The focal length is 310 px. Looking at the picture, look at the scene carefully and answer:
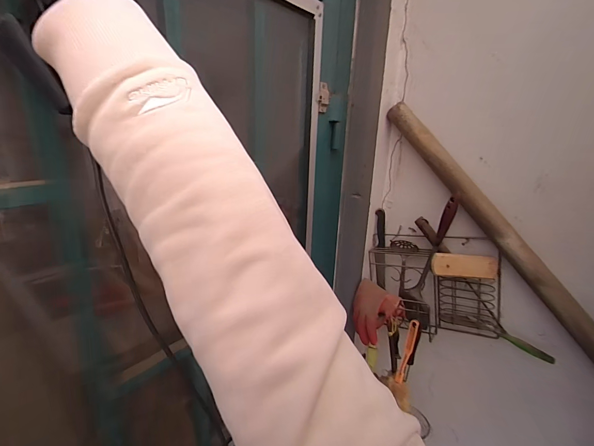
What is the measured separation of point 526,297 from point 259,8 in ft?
2.480

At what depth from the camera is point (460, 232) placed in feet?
2.341

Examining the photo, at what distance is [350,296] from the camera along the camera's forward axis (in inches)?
32.22

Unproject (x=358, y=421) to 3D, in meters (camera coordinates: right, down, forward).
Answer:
(0.034, 0.111, 0.173)

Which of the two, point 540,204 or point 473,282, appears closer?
point 540,204

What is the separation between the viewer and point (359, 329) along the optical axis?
76.5 cm

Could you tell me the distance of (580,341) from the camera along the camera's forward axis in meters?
0.591

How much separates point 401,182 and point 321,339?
68.1cm

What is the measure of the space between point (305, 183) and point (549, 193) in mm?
456

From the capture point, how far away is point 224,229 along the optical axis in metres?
0.178

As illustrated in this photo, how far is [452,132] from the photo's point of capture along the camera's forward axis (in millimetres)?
937

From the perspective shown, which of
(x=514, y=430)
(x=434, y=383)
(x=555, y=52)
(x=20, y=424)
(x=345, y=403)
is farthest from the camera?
(x=434, y=383)

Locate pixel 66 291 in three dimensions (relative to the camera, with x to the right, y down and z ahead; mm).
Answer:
(-451, 134, 607)

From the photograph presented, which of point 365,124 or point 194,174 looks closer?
point 194,174

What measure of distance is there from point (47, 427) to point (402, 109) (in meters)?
0.950

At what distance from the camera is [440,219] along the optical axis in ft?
2.286

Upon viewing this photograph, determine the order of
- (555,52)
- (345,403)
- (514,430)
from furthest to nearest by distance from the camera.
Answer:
(514,430)
(555,52)
(345,403)

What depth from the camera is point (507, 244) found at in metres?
0.644

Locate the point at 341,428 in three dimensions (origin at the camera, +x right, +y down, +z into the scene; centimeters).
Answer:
(2.4, 11.2, 16.9)

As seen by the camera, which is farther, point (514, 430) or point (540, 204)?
point (514, 430)

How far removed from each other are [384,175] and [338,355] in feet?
2.250

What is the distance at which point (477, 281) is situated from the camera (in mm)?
707

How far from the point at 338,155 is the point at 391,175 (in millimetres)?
195
